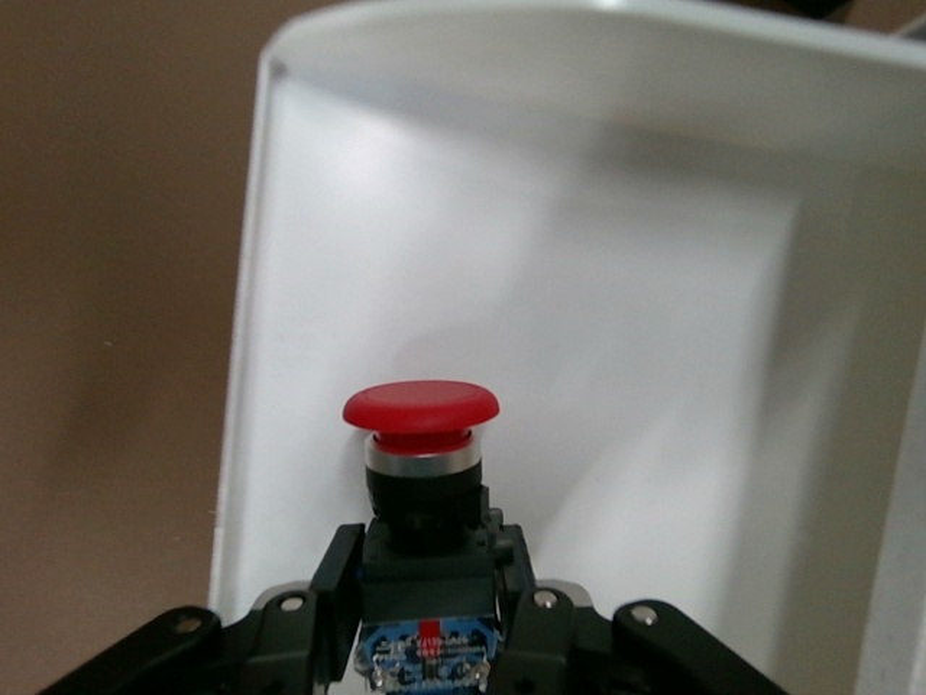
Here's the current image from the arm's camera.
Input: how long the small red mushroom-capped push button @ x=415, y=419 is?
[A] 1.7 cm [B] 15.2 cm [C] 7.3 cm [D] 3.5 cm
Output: D
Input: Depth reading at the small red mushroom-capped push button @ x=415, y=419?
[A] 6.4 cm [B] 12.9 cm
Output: B
